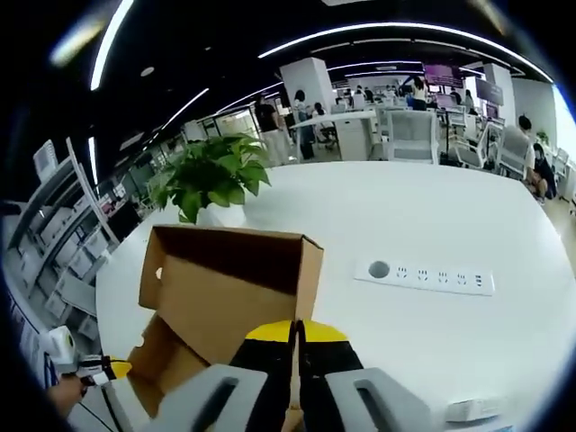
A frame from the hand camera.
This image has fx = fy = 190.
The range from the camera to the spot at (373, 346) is 225 mm.
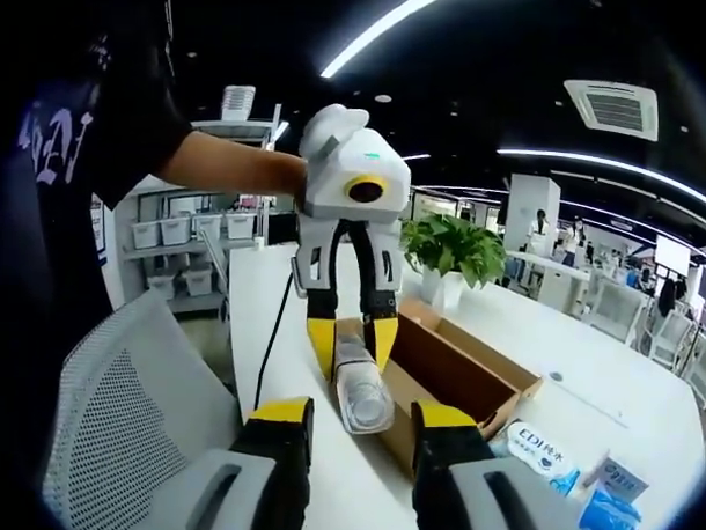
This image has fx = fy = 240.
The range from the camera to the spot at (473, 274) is 679 mm.
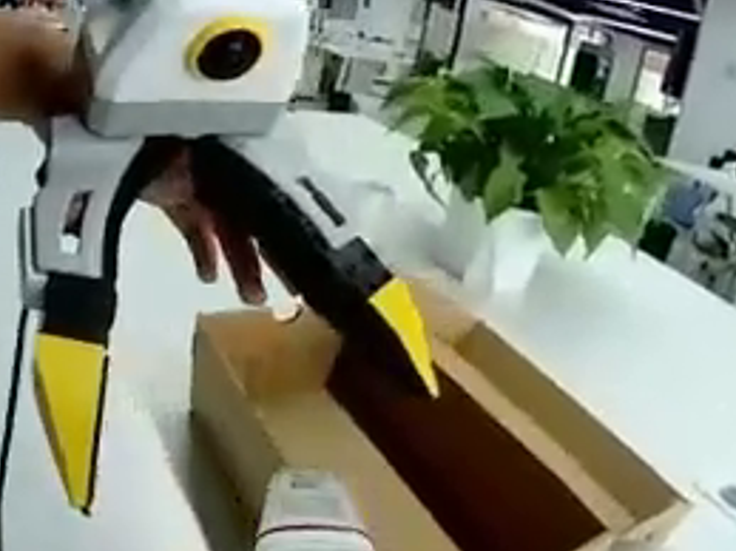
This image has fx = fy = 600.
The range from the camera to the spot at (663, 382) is 683 mm.
